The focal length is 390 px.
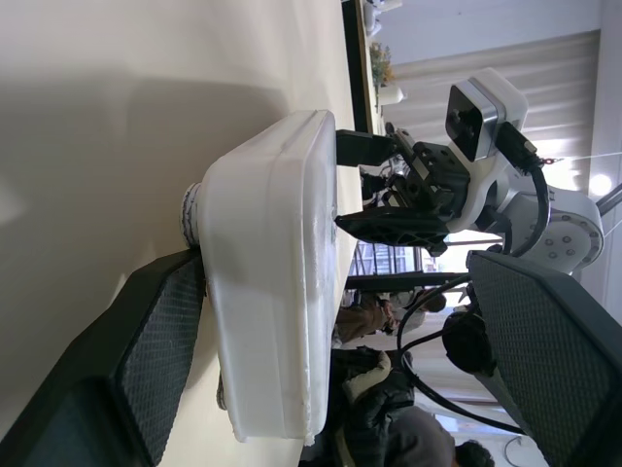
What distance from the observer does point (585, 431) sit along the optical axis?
60mm

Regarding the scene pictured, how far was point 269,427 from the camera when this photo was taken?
10.1 cm

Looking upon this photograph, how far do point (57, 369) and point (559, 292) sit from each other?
8.7cm

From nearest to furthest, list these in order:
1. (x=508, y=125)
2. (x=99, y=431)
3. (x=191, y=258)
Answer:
(x=99, y=431) → (x=191, y=258) → (x=508, y=125)

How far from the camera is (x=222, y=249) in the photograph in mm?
82

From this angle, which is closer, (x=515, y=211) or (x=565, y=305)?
(x=565, y=305)

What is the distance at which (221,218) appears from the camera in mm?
80

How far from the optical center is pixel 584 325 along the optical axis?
0.202ft

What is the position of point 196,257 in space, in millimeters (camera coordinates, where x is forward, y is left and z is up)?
(83, 25, -5)

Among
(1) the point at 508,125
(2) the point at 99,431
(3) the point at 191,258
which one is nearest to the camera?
(2) the point at 99,431

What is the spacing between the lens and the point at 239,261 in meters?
0.08

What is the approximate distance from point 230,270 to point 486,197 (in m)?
0.24

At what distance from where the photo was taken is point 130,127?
0.10m

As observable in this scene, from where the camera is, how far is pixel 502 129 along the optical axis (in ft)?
0.69

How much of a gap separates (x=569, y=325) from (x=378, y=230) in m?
0.17

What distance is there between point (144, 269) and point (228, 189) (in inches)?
0.91

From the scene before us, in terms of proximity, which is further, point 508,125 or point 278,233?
point 508,125

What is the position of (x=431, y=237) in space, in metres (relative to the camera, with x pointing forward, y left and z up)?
(0.240, -0.075, -0.002)

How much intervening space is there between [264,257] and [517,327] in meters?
0.05

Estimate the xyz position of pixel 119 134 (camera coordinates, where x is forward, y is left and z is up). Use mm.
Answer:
(97, 49, 26)

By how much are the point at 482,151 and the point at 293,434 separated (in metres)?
0.19

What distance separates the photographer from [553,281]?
72mm

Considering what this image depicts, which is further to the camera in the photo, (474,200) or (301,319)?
(474,200)
